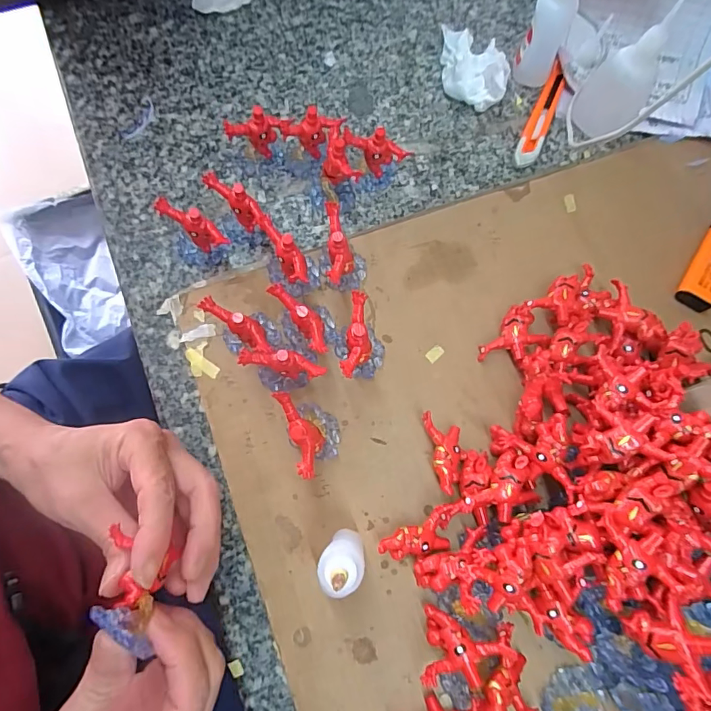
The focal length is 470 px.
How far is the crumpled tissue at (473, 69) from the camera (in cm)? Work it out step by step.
Edge pixels: (467, 29), (467, 105)
Real size ~ 6.2 cm
Apparent size = 105 - 29 = 76 px
Distance from the camera = focal length * real size / apparent size = 470 * 6.2 / 76 = 38.3 cm
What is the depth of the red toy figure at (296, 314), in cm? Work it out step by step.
Edge pixels: (274, 283), (326, 352)
Real size ~ 5.2 cm
Apparent size = sqrt((326 - 274)**2 + (352 - 283)**2) = 86 px
Distance from the camera = focal length * real size / apparent size = 470 * 5.2 / 86 = 28.4 cm
